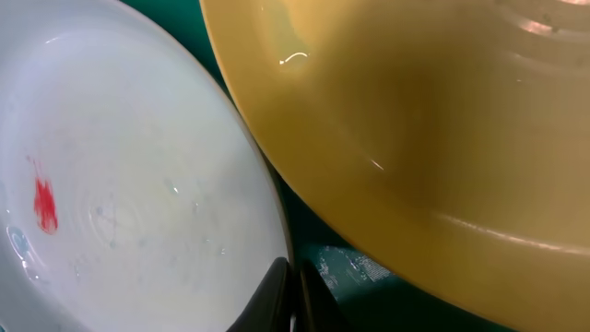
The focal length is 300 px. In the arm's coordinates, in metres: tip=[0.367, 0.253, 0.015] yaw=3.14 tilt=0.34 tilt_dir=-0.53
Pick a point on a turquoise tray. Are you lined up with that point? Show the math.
Turquoise tray: pixel (351, 267)
Where the gripper would land: (305, 248)
Gap right in the picture ≈ 0.017 m
Gap up in the picture ≈ -0.005 m
Picture right, in the arm's axes = (cos(yaw), sin(yaw)) = (cos(3.14), sin(3.14)) = (-1.000, 0.002)
Picture up, in the arm's axes = (-sin(yaw), cos(yaw)) = (-0.002, -1.000)
Move = gap right × picture right + gap up × picture up = 0.017 × (-1.000, 0.002) + (-0.005) × (-0.002, -1.000) = (-0.017, 0.005) m
New position = tip + move = (0.367, 0.253) + (-0.017, 0.005) = (0.350, 0.258) m
Distance to move = √((-0.017)² + 0.005²) = 0.018 m
Lined up (within 0.02 m)? 0.018 < 0.02, so yes
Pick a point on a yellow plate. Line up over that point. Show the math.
Yellow plate: pixel (414, 138)
Where the gripper would land: (305, 248)
Gap right in the picture ≈ 0.034 m
Gap up in the picture ≈ 0.043 m
Picture right, in the arm's axes = (cos(yaw), sin(yaw)) = (cos(3.14), sin(3.14)) = (-1.000, 0.002)
Picture up, in the arm's axes = (-sin(yaw), cos(yaw)) = (-0.002, -1.000)
Move = gap right × picture right + gap up × picture up = 0.034 × (-1.000, 0.002) + 0.043 × (-0.002, -1.000) = (-0.034, -0.043) m
New position = tip + move = (0.367, 0.253) + (-0.034, -0.043) = (0.333, 0.210) m
Distance to move = √((-0.034)² + (-0.043)²) = 0.055 m
Already lined up (within 0.02 m)? 0.055 ≥ 0.02, so no
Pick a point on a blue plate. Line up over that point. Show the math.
Blue plate: pixel (137, 185)
Where the gripper would land: (305, 248)
Gap right in the picture ≈ -0.075 m
Gap up in the picture ≈ 0.017 m
Picture right, in the arm's axes = (cos(yaw), sin(yaw)) = (cos(3.14), sin(3.14)) = (-1.000, 0.002)
Picture up, in the arm's axes = (-sin(yaw), cos(yaw)) = (-0.002, -1.000)
Move = gap right × picture right + gap up × picture up = -0.075 × (-1.000, 0.002) + 0.017 × (-0.002, -1.000) = (0.075, -0.017) m
New position = tip + move = (0.367, 0.253) + (0.075, -0.017) = (0.442, 0.236) m
Distance to move = √(0.075² + (-0.017)²) = 0.077 m
Already lined up (within 0.02 m)? 0.077 ≥ 0.02, so no
